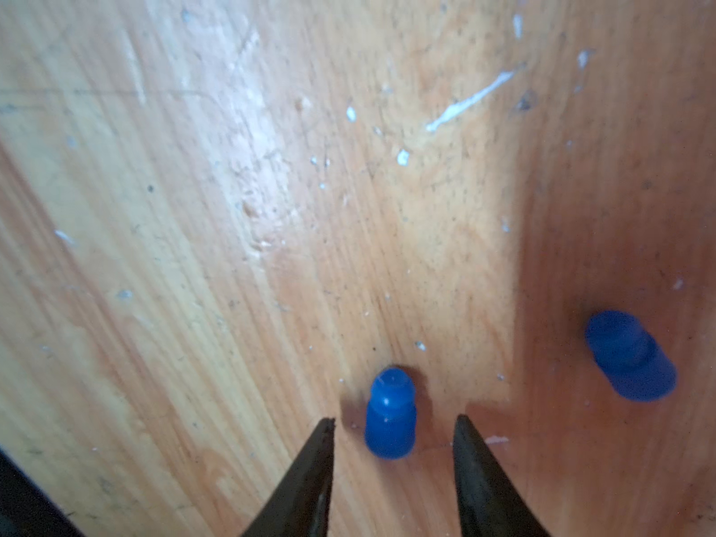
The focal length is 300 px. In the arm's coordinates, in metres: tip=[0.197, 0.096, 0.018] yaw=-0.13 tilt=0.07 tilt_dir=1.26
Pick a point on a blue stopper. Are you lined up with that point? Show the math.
Blue stopper: pixel (389, 414)
Going straight down, the gripper lands at: (396, 433)
Error right in the picture ~ -0.003 m
Error up in the picture ~ 0.012 m
Picture right, in the arm's axes = (cos(yaw), sin(yaw)) = (cos(-0.13), sin(-0.13)) = (0.992, -0.130)
Picture up, in the arm's axes = (-sin(yaw), cos(yaw)) = (0.130, 0.992)
Move = error right * picture right + error up * picture up = -0.003 * (0.992, -0.130) + 0.012 * (0.130, 0.992) = (-0.001, 0.012) m
Target = tip + move = (0.197, 0.096) + (-0.001, 0.012) = (0.196, 0.108) m
Distance to move = sqrt((-0.001)**2 + 0.012**2) = 0.012 m
Lined up (within 0.02 m)? 0.012 < 0.02, so yes
